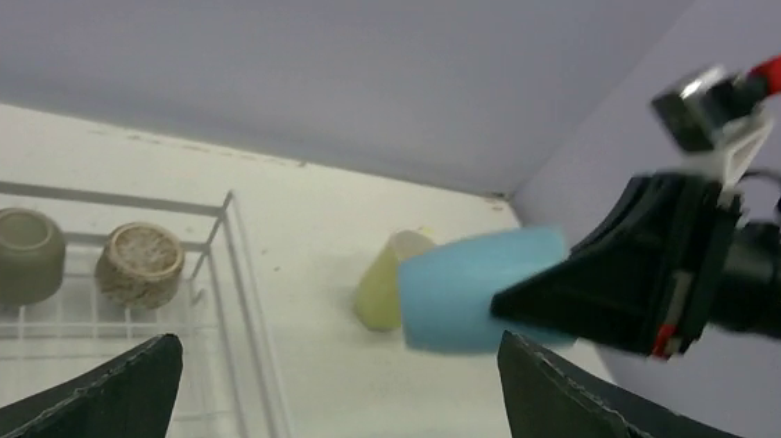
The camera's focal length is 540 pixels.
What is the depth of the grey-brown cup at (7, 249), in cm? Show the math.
Physical size ≈ 7.2 cm
Opposite edges: (1, 303), (13, 208)
Size in the image = √((13 - 1)² + (303 - 208)²) = 96 px
Distance = focal length × physical size / size in the image = 540 × 7.2 / 96 = 40.5 cm
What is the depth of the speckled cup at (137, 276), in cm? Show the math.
Physical size ≈ 7.4 cm
Opposite edges: (130, 306), (150, 224)
Size in the image = √((150 - 130)² + (306 - 224)²) = 84 px
Distance = focal length × physical size / size in the image = 540 × 7.4 / 84 = 47.6 cm
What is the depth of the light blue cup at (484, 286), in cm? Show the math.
Physical size ≈ 7.2 cm
Opposite edges: (479, 236), (492, 351)
Size in the image = √((492 - 479)² + (351 - 236)²) = 116 px
Distance = focal length × physical size / size in the image = 540 × 7.2 / 116 = 33.5 cm
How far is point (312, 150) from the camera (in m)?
0.83
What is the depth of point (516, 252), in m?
0.32
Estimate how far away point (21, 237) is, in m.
0.39
